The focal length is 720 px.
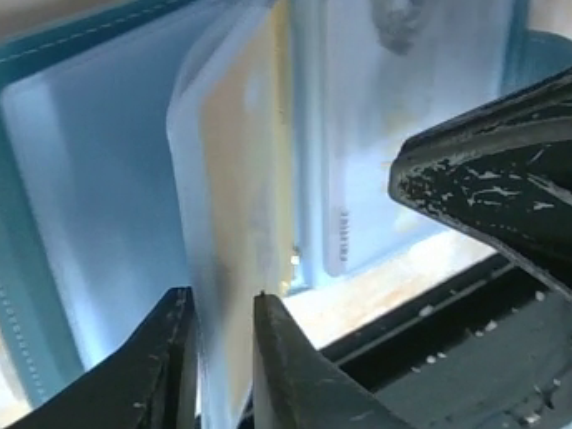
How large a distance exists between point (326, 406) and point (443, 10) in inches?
4.94

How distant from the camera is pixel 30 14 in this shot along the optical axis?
0.448 feet

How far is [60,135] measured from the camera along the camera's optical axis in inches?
5.70

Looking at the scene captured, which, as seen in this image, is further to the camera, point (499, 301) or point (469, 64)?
point (499, 301)

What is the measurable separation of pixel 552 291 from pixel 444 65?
149 mm

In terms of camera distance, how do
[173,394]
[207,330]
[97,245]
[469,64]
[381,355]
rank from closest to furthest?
[173,394], [207,330], [97,245], [469,64], [381,355]

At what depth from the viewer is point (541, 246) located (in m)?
0.16

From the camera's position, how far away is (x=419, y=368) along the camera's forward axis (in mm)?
285

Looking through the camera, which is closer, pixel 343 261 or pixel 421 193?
pixel 421 193

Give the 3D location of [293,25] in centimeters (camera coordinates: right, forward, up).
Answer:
(0.1, 16.9, 4.4)

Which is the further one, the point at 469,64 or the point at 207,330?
the point at 469,64

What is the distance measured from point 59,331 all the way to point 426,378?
165 millimetres

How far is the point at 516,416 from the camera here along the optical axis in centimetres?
34.2

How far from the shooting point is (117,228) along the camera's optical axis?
16.3cm

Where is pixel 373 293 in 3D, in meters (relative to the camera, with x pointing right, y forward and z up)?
(0.029, 0.244, -0.026)

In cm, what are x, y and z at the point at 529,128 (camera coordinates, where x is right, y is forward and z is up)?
(4.6, 14.2, 1.6)

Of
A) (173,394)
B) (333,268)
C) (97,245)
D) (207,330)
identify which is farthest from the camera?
(333,268)

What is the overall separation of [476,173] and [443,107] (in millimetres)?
47

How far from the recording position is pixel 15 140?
0.14m

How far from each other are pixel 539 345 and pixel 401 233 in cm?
13.2

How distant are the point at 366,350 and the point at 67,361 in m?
0.13

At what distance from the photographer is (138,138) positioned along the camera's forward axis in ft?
0.50

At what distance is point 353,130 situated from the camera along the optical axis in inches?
7.35
